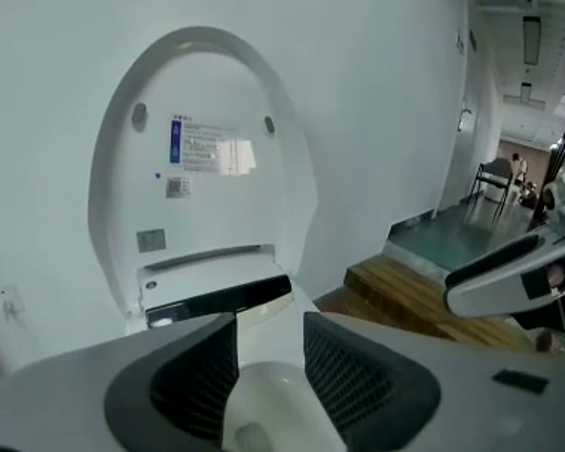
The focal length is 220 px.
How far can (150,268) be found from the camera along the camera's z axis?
43.0cm

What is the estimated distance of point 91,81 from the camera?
0.930 feet

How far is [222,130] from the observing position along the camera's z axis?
0.412 m

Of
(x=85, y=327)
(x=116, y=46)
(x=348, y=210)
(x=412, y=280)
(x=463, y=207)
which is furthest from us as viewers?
(x=463, y=207)

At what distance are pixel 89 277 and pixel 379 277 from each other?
1.171 m

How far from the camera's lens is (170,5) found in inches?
11.67

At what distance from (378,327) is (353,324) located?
1.2cm

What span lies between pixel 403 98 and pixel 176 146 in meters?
1.043

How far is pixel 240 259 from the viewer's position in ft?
1.712

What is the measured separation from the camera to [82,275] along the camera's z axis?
415 mm

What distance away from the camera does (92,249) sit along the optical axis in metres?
0.261

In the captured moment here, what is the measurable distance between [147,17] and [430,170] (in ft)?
5.591

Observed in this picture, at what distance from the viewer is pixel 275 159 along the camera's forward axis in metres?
0.490

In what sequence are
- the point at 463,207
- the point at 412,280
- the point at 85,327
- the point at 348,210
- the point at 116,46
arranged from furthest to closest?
the point at 463,207, the point at 412,280, the point at 348,210, the point at 85,327, the point at 116,46

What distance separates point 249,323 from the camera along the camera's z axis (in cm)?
41.7

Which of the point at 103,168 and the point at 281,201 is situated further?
the point at 281,201

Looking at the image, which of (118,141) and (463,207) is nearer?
(118,141)

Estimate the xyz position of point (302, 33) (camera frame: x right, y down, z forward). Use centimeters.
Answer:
(6.3, -52.7, 49.2)

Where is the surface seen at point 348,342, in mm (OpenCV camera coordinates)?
(24, 43, 77)

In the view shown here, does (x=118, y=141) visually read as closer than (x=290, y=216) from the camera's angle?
Yes

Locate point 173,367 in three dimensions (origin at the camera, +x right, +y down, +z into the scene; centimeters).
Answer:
(-3.8, 5.1, 6.8)

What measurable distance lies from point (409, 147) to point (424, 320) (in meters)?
0.855

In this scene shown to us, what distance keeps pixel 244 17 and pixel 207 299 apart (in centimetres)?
62.2
